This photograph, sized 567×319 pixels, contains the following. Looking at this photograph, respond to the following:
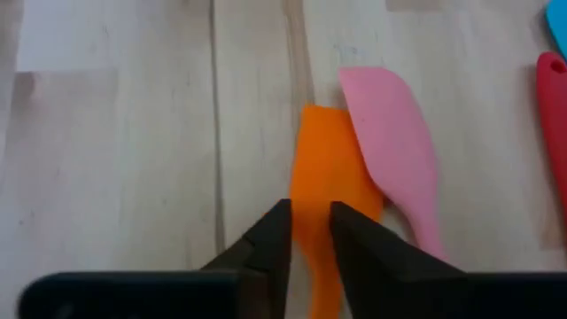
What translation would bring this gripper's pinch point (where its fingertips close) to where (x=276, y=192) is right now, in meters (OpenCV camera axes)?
(-0.014, -0.006, 0.010)

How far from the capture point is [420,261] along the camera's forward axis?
0.203 ft

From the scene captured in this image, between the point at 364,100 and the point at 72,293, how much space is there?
0.104 m

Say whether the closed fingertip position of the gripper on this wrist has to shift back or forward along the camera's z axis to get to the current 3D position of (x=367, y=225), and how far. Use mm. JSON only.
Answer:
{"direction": "back", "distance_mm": 27}

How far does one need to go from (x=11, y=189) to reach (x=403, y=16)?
0.192 m

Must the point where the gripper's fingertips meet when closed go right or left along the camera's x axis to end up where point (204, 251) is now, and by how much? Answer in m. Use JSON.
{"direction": "left", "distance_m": 0.042}

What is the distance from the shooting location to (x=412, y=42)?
0.470 ft

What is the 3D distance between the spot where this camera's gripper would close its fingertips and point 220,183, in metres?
0.040

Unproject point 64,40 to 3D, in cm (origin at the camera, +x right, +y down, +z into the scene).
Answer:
(-10.0, -5.5, 12.8)

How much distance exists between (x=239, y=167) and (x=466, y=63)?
0.407 ft

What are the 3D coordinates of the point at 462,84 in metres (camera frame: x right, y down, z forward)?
(0.087, -0.038, 0.140)

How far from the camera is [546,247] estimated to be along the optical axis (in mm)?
123

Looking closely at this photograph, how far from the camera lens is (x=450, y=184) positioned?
0.415ft

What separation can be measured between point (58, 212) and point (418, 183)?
13.8cm

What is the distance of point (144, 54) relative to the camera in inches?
5.11

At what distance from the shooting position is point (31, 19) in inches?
5.10

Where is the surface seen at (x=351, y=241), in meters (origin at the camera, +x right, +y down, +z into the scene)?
(0.019, 0.023, 0.082)

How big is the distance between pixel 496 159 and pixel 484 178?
1.2 centimetres

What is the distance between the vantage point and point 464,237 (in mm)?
121

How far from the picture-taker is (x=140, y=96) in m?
0.125

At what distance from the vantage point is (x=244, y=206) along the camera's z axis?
11.7cm

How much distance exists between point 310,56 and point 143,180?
93 mm
